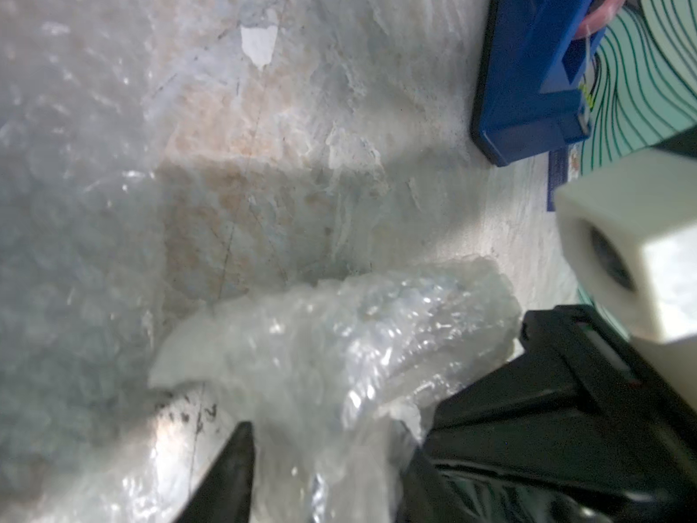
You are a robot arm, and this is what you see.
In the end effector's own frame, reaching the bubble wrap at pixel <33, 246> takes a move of 8 cm left, 5 cm up and 1 cm forward.
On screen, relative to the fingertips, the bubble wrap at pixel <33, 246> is higher.
